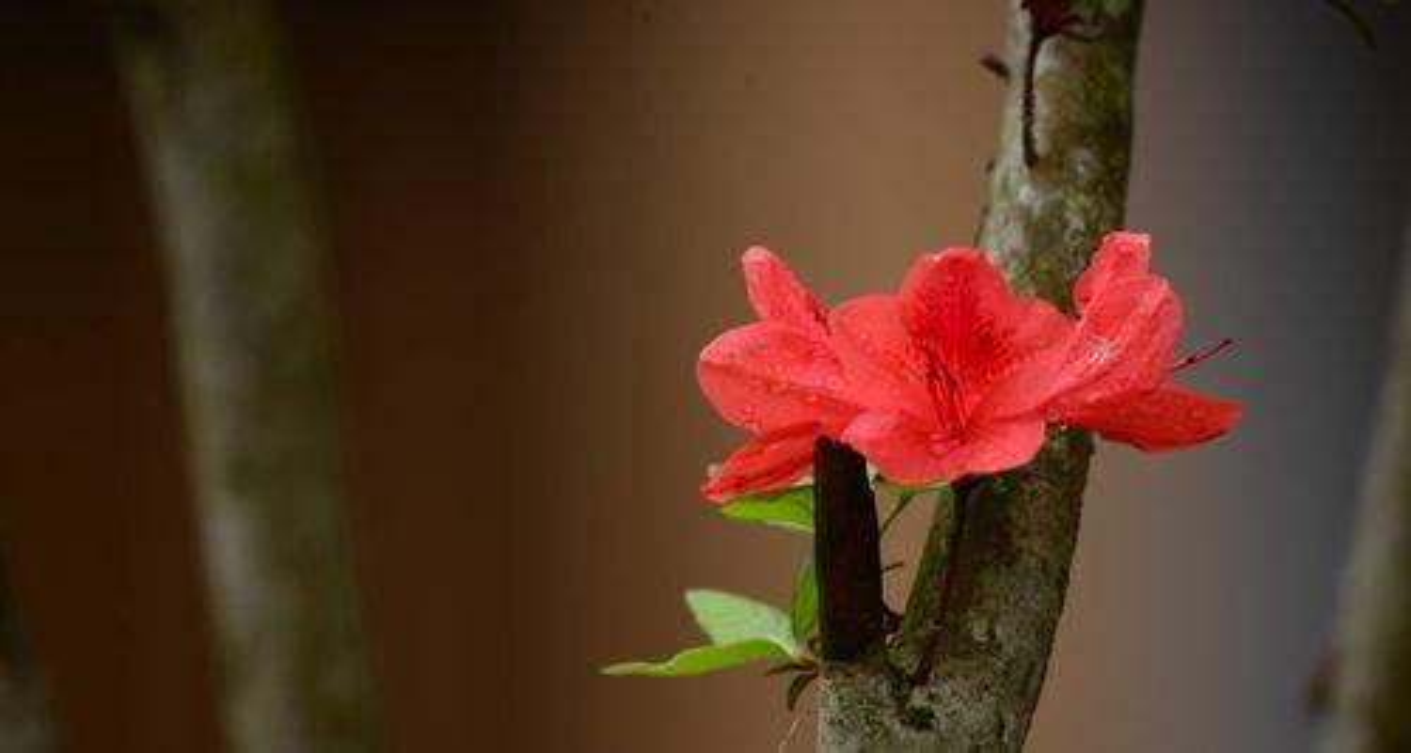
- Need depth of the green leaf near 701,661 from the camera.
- 661 mm.
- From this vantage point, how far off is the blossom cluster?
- 601 mm.
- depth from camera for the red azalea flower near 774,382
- 595 mm.
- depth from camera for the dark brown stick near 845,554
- 585 mm.
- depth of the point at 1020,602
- 603 mm.
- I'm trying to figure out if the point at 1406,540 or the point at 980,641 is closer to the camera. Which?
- The point at 1406,540.
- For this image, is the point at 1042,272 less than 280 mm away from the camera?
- No.
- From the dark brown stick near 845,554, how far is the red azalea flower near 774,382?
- 40 mm.
